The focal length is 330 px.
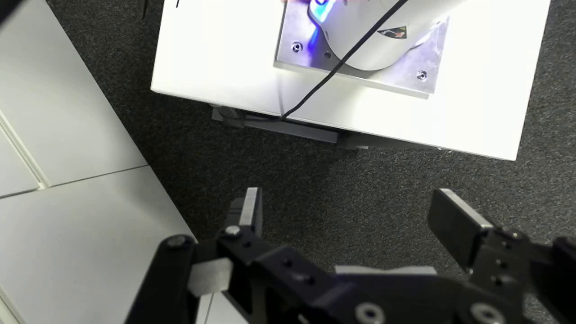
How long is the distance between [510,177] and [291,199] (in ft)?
3.751

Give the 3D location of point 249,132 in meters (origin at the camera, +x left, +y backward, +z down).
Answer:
(0.183, -1.480, -0.140)

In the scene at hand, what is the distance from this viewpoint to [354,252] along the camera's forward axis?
1.580 m

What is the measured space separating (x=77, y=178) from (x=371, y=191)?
1217 millimetres

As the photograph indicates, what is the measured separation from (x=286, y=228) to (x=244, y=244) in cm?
145.9

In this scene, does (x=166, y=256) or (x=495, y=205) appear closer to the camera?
(x=166, y=256)

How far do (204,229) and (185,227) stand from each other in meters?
0.209

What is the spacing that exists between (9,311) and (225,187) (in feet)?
3.554

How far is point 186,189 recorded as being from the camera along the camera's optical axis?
144.5 cm

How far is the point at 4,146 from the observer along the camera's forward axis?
21.90 inches

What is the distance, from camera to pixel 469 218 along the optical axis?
13.4 centimetres

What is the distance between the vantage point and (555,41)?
1634mm

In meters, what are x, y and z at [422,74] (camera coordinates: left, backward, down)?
(-0.210, -0.522, -0.142)

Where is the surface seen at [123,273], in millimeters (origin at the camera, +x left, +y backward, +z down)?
(336, -670, 224)

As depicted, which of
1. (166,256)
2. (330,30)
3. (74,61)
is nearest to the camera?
(166,256)

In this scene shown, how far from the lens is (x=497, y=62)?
1.811 feet

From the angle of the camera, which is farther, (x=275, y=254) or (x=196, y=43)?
(x=196, y=43)

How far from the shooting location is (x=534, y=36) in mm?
555

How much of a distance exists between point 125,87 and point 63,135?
662mm

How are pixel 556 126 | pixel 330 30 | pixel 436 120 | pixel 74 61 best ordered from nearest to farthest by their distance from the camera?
1. pixel 330 30
2. pixel 436 120
3. pixel 74 61
4. pixel 556 126

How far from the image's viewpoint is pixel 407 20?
15.22 inches

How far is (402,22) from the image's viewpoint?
1.282 feet
